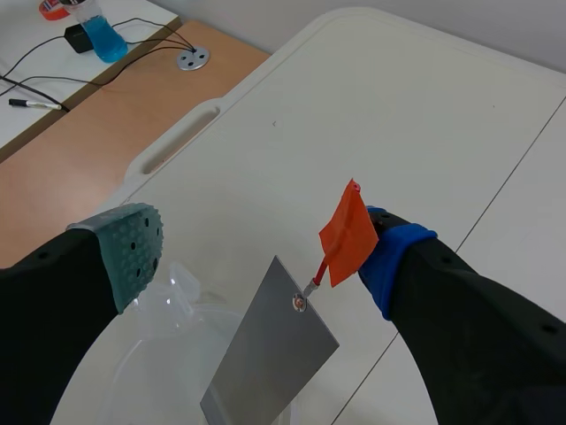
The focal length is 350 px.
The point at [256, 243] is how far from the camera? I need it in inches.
about 11.6 inches
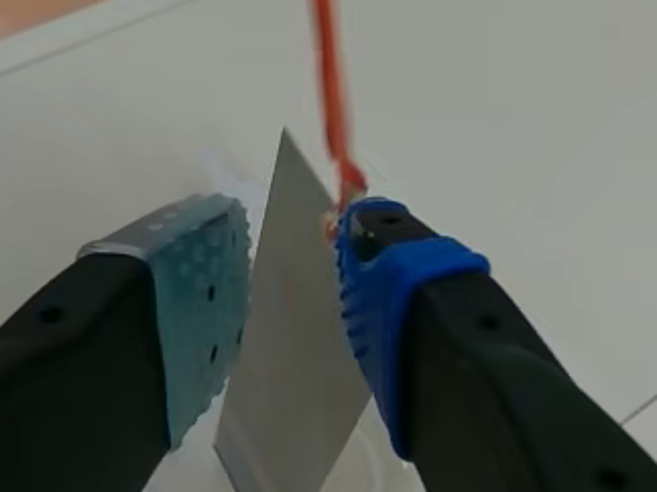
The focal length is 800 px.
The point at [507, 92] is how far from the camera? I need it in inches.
about 14.2 inches
